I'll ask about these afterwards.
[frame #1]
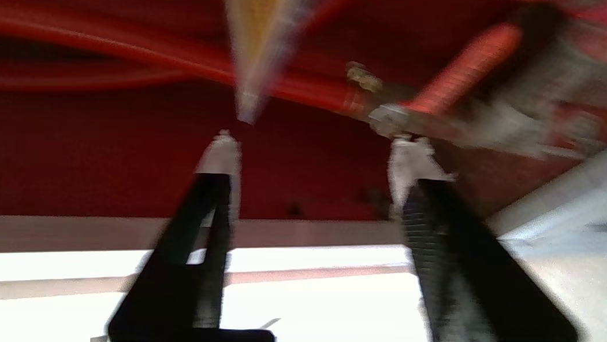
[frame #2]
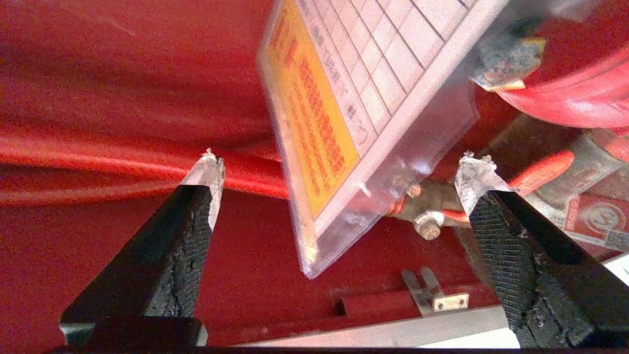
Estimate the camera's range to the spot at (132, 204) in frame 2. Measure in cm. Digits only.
24.2
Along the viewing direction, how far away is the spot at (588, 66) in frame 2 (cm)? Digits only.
10.7
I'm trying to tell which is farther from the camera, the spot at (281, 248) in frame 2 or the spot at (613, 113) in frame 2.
spot at (281, 248) in frame 2
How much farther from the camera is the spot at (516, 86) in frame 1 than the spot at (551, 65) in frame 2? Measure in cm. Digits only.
18.4
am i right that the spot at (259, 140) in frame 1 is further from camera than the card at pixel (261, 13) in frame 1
yes
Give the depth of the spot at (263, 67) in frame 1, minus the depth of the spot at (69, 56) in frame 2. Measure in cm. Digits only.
-5.2
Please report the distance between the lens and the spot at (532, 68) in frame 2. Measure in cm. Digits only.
11.7
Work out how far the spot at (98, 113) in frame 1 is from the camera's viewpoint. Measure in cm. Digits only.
26.6
